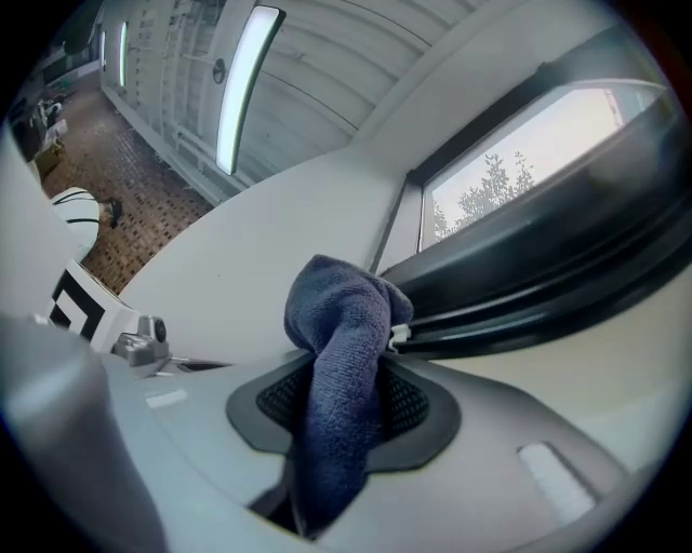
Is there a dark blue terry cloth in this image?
Yes
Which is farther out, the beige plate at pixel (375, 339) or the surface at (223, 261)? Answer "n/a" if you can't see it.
n/a
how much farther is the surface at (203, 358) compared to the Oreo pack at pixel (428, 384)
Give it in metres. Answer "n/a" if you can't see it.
n/a
